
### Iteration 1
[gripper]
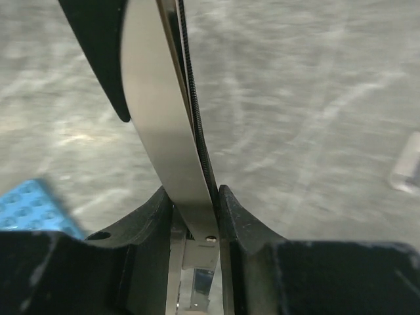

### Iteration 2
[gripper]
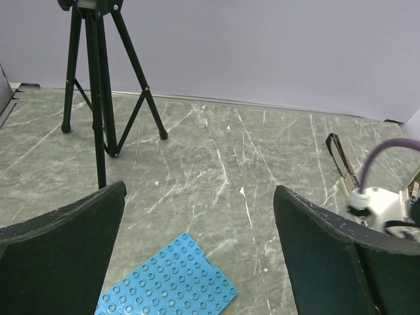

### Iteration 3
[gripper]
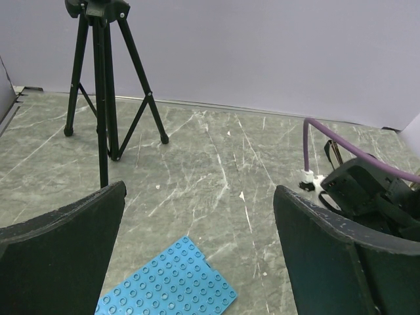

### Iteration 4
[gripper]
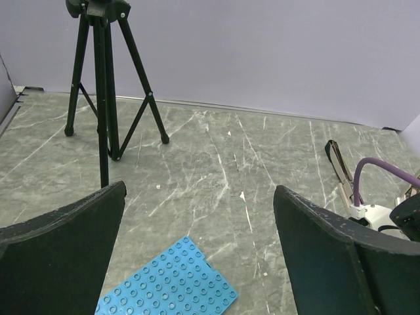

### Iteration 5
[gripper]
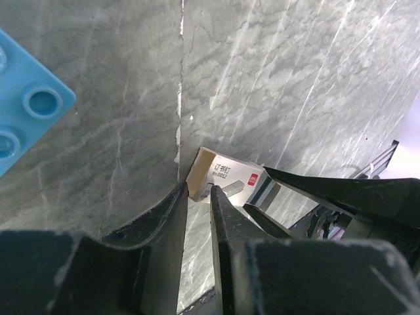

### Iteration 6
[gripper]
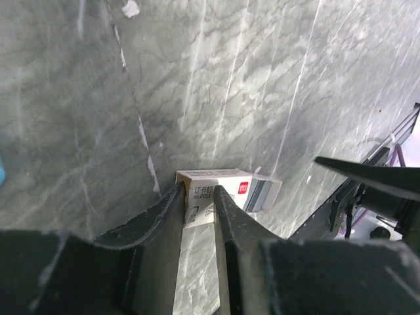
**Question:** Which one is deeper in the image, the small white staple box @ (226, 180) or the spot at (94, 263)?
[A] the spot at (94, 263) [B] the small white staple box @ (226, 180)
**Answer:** B

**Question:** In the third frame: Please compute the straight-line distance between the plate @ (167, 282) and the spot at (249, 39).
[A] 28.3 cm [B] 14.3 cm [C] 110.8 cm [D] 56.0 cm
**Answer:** D

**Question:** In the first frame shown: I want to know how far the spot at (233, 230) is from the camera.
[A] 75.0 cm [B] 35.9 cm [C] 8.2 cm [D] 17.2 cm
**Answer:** C

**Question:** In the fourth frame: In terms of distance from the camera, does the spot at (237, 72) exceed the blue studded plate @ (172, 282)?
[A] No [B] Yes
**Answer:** B

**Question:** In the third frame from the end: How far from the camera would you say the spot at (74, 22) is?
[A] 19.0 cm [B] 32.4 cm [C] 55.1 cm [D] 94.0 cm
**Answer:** C

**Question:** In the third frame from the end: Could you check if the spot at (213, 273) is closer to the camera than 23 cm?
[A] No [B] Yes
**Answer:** A

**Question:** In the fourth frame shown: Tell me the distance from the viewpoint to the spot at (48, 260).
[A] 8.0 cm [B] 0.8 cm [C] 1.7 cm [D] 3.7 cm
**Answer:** A

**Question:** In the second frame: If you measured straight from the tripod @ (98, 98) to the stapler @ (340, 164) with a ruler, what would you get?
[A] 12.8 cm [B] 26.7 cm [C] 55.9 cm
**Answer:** C

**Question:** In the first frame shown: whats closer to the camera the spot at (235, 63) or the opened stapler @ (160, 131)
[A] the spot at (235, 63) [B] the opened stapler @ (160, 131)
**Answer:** B

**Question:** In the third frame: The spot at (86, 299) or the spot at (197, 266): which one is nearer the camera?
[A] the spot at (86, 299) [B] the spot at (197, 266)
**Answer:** A

